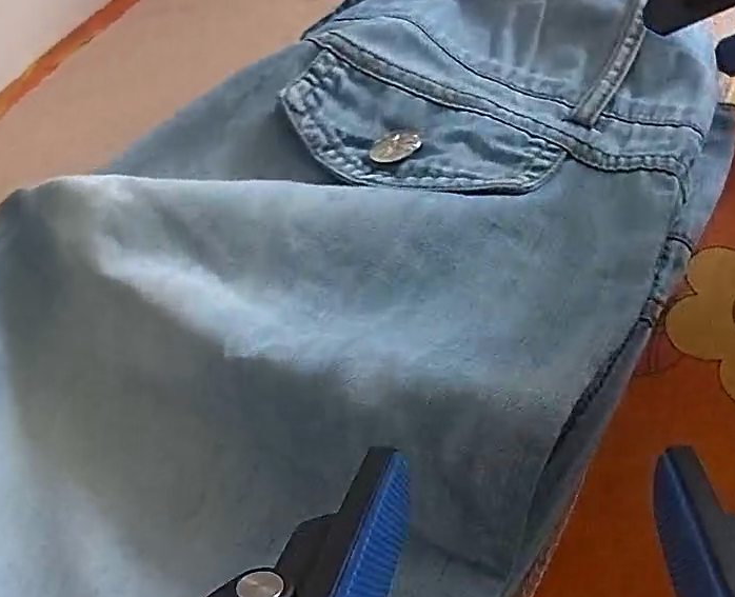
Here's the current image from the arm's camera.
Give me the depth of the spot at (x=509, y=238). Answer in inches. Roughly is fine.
~8 inches

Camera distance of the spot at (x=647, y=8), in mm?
~212 millimeters

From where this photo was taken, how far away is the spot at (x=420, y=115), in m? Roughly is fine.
~0.26 meters

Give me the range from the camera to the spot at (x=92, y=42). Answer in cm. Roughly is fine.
~53 centimeters

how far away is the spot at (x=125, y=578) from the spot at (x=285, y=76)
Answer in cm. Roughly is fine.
~22 centimeters

